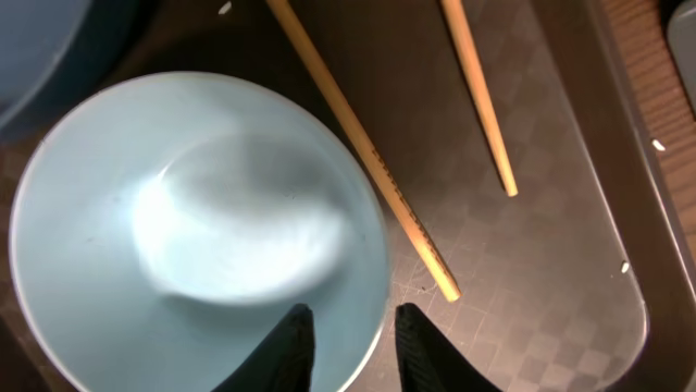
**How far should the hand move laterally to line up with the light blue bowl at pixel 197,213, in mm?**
59 mm to the left

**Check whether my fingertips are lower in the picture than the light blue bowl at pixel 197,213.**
Yes

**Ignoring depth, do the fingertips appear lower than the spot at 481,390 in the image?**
No

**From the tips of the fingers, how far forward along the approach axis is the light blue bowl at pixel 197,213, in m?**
Roughly 0.051 m

